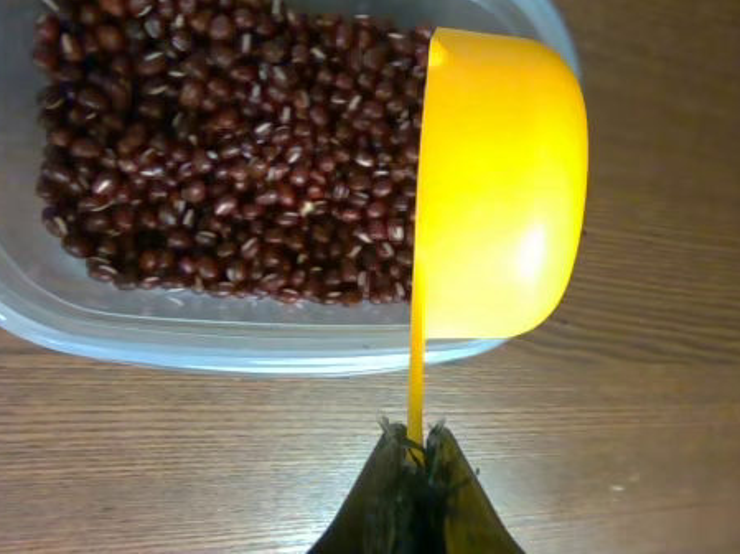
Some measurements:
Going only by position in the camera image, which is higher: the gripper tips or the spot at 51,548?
the gripper tips
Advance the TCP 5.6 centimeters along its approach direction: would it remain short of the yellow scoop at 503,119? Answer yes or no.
no
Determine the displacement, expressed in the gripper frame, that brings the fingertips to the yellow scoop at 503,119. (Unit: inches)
0.6 inches right, 2.0 inches up, 1.4 inches forward
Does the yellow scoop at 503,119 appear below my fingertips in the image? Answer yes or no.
no
